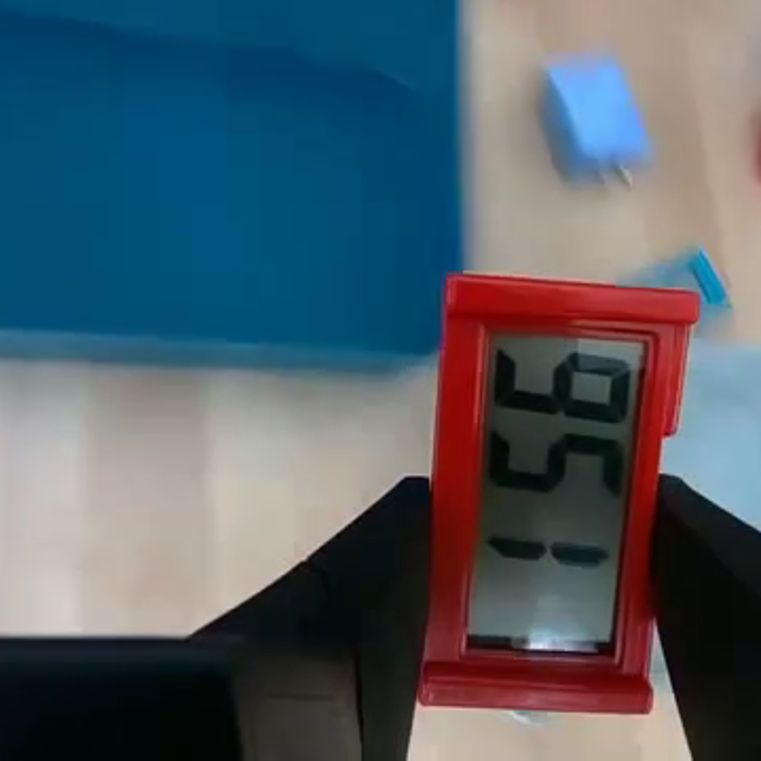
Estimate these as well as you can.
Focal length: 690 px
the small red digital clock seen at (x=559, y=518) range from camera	97 millimetres
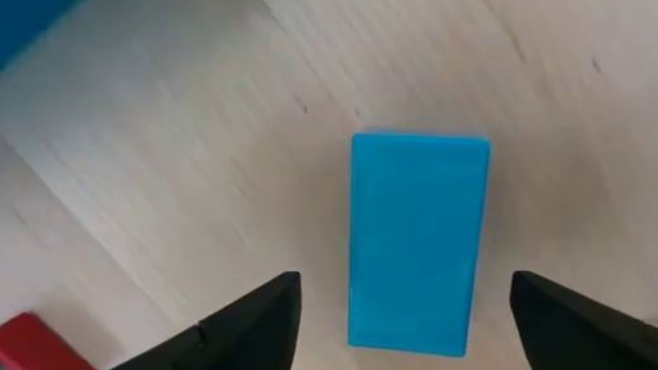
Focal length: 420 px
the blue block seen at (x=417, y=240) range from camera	106 millimetres
